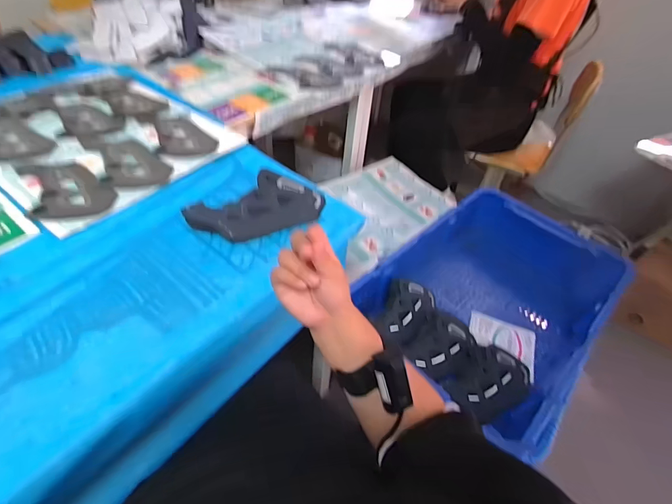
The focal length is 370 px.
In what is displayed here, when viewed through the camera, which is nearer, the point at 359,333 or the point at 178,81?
the point at 359,333

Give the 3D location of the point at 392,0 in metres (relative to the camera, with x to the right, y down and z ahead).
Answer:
(0.266, -1.184, 1.731)

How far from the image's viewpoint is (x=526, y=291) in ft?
3.785

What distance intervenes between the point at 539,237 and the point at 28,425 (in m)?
1.156

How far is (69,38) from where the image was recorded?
1.074 meters

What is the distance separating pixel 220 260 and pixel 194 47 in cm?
95.0

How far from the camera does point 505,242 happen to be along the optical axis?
1.176 metres

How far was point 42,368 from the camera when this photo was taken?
0.422 m

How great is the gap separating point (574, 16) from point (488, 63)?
1.236 ft

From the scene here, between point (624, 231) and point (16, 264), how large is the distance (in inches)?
101.43

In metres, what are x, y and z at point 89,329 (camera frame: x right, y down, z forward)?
(-0.309, 0.098, 0.461)

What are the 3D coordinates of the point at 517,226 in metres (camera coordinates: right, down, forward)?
(0.553, -0.077, 1.120)

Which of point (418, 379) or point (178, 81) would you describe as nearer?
point (418, 379)

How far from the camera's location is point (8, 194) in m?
0.608

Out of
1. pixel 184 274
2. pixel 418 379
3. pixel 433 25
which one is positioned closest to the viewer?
pixel 418 379

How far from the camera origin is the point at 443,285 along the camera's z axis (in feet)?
3.604

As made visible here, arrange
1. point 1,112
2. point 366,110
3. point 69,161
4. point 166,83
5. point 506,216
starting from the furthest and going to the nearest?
point 366,110 → point 506,216 → point 166,83 → point 1,112 → point 69,161

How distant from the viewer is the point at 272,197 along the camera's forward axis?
62.2 centimetres

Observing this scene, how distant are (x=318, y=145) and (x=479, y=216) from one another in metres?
0.779

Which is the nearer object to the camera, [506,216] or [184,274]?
[184,274]

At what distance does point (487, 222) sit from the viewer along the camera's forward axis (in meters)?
1.199

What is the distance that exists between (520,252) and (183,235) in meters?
0.984

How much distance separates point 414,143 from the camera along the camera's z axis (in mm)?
1817
